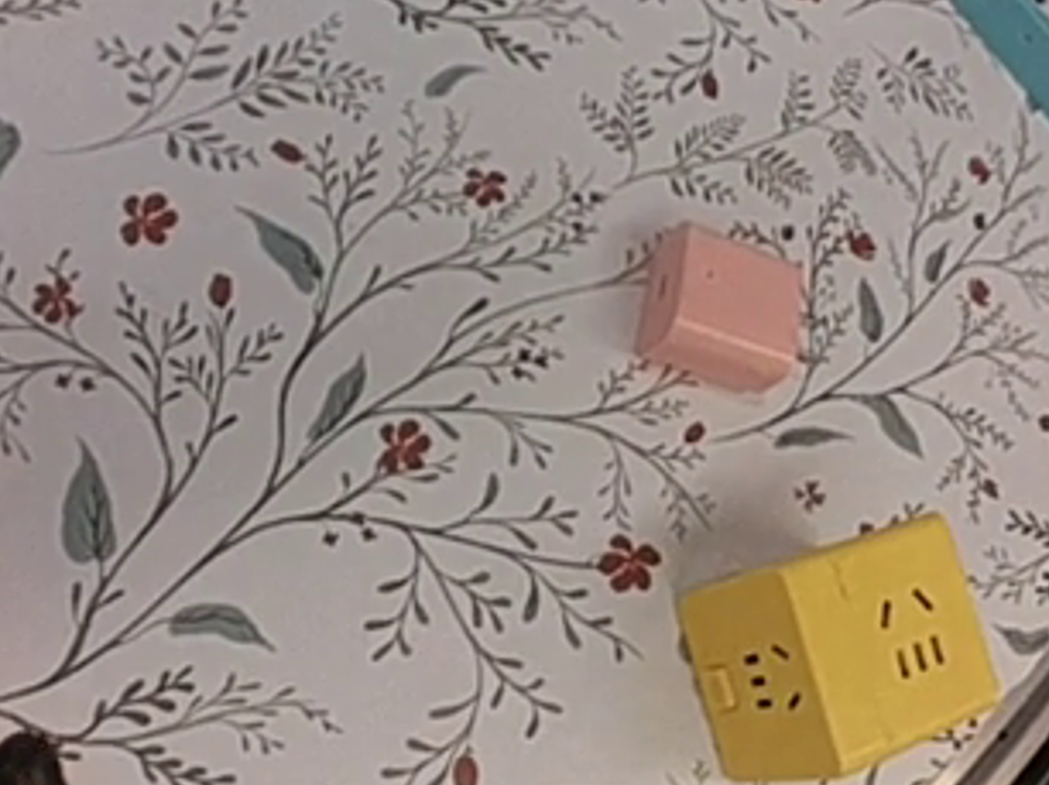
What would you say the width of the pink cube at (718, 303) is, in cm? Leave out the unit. 5.2
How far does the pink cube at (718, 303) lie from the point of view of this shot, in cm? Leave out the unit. 34.6
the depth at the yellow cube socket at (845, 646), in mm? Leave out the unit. 277
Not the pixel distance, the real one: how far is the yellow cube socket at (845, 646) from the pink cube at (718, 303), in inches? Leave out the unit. 4.4
